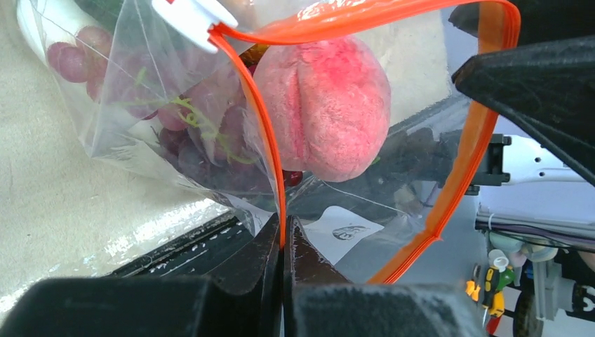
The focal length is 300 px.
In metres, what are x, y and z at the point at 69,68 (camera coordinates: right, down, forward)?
(-0.159, -0.069, 0.205)

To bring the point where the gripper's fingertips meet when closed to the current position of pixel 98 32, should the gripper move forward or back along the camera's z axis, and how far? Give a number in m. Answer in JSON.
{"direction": "forward", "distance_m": 0.054}

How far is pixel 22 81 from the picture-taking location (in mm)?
209

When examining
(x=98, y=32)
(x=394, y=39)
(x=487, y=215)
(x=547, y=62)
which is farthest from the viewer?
(x=487, y=215)

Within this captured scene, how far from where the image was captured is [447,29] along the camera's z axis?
0.616m

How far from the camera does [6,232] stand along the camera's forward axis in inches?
8.14

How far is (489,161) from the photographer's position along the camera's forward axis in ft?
1.269

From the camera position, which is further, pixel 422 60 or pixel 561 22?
pixel 422 60

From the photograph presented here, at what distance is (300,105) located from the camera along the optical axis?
12.3 centimetres

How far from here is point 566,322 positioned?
105.4 cm

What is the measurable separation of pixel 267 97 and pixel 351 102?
0.035 meters

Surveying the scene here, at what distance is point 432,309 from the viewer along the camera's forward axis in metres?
0.031

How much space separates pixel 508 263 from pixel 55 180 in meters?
0.914

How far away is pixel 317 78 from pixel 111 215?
0.221 meters

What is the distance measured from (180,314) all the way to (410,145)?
0.522 m

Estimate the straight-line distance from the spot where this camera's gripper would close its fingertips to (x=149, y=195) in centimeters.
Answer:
17.2

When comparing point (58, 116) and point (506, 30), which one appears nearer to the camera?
point (506, 30)

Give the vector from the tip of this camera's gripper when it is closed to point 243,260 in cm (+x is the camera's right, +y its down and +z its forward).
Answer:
(-0.9, 0.2, -6.0)

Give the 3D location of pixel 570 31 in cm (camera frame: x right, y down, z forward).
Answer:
(10.0, -5.1, 11.2)

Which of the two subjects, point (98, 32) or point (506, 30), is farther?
point (98, 32)

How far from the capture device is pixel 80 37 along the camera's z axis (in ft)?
0.656

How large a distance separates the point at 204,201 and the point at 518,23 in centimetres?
27.0

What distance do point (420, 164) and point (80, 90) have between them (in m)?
0.441

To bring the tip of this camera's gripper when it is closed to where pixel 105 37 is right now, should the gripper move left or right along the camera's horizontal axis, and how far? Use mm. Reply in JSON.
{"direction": "left", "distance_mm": 124}

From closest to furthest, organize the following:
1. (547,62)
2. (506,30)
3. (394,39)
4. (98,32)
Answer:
1. (547,62)
2. (506,30)
3. (98,32)
4. (394,39)

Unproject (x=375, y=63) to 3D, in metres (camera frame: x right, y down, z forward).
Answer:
(0.030, -0.043, 0.124)

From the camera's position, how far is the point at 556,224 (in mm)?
617
